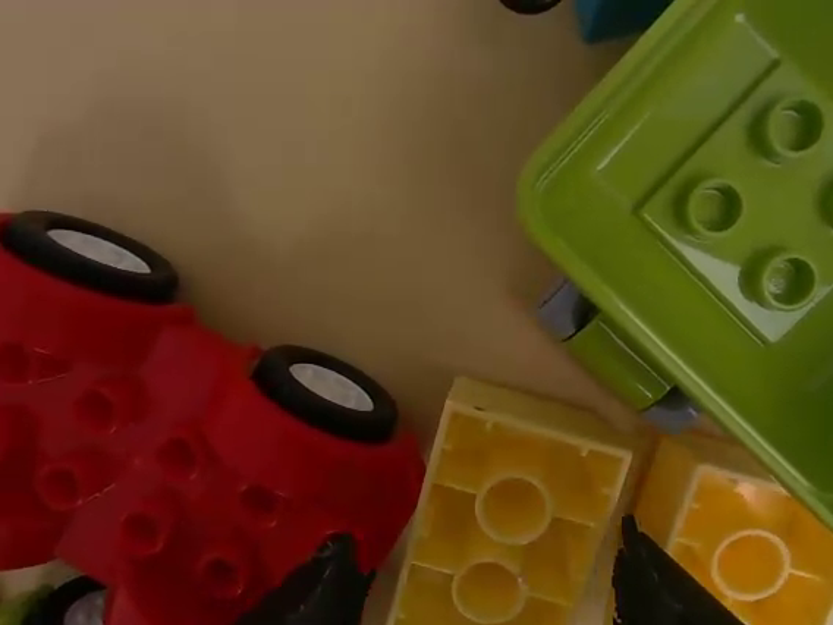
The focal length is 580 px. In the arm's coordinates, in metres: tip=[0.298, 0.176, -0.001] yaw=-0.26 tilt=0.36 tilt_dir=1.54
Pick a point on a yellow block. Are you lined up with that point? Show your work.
Yellow block: pixel (514, 514)
Spot straight below the gripper: (486, 558)
Error right in the image ≈ 0.005 m
Error up in the image ≈ 0.008 m
Image right, in the arm's axes = (cos(yaw), sin(yaw)) = (cos(-0.26), sin(-0.26)) = (0.966, -0.257)
Image up, in the arm's axes = (-sin(yaw), cos(yaw)) = (0.257, 0.966)
Move = error right × image right + error up × image up = 0.005 × (0.966, -0.257) + 0.008 × (0.257, 0.966) = (0.007, 0.006) m
New position = tip + move = (0.298, 0.176) + (0.007, 0.006) = (0.305, 0.182) m
Length of the move = √(0.007² + 0.006²) = 0.009 m
Lined up (within 0.02 m)? 0.009 < 0.02, so yes
